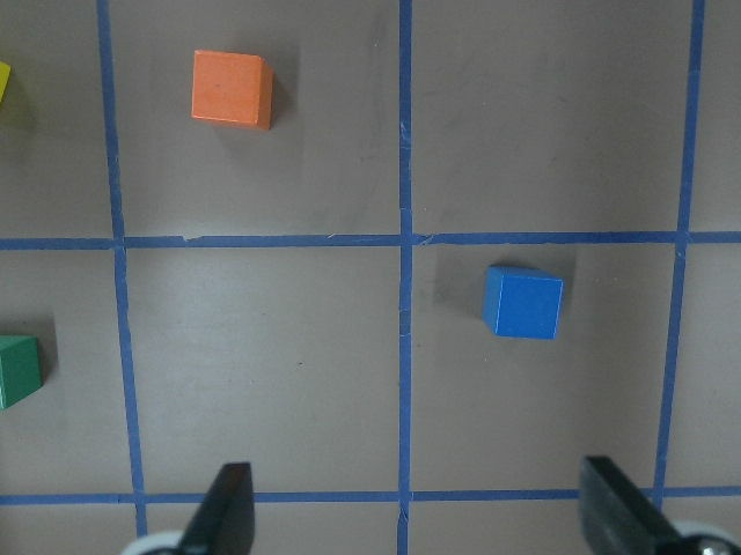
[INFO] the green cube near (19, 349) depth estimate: 44.8 centimeters.
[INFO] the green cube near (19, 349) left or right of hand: Left.
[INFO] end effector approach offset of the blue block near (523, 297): 26.4 centimeters.
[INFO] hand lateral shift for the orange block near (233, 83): 11.5 centimeters left.
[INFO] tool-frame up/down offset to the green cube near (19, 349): 2.9 centimeters down.
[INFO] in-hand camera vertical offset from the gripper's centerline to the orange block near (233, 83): 17.8 centimeters up.
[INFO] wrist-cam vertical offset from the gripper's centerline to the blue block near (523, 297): 1.8 centimeters up.
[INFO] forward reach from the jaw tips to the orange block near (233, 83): 24.8 centimeters.
